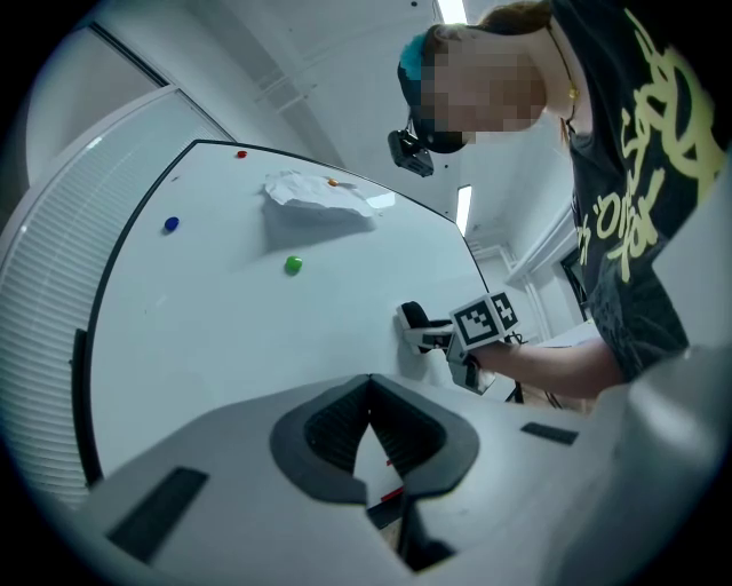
From the viewpoint of this photo, the spot at pixel 471,172 is 86.2 in away.
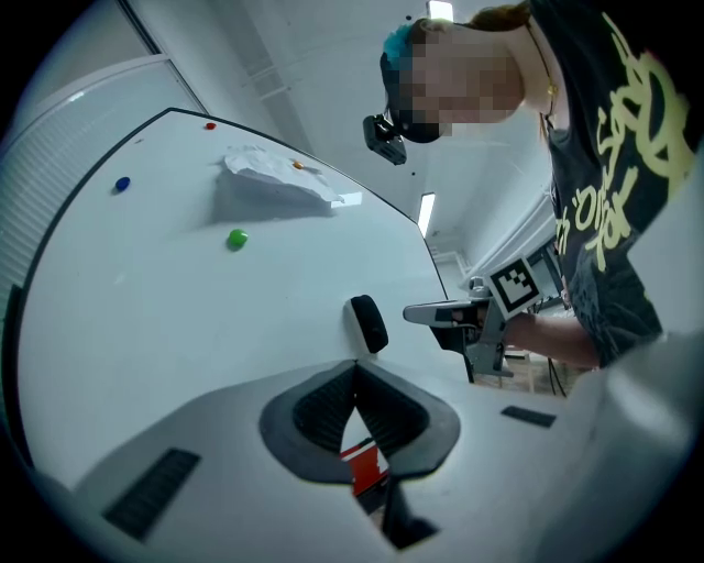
From the viewpoint of this photo, the spot at pixel 274,333 is 8.7 in away.
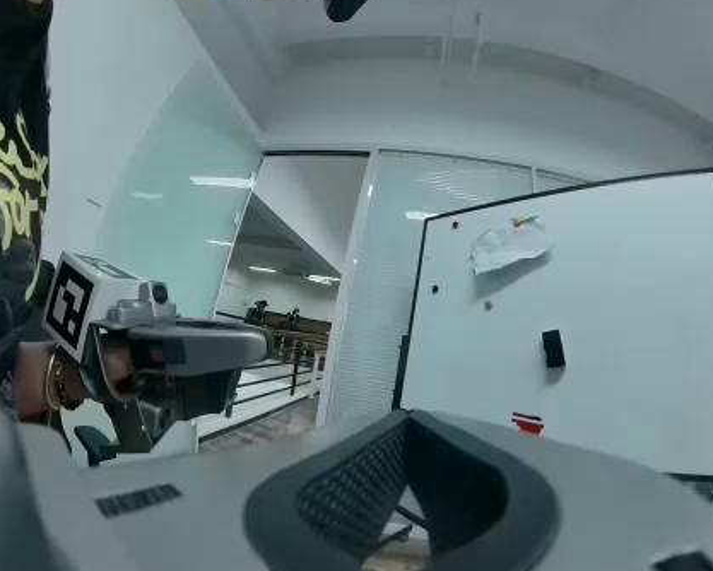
From the viewpoint of this photo, the spot at pixel 194,182 is 62.7 in away.
